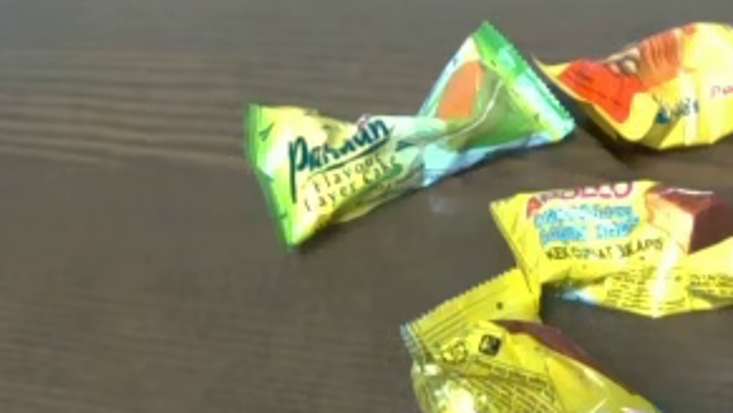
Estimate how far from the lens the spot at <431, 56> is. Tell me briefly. Looks like 15.0 in.
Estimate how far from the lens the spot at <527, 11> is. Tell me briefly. Looks like 15.8 in.
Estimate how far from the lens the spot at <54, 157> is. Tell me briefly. Looks like 13.9 in.
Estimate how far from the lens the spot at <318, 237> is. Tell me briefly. Looks like 12.1 in.
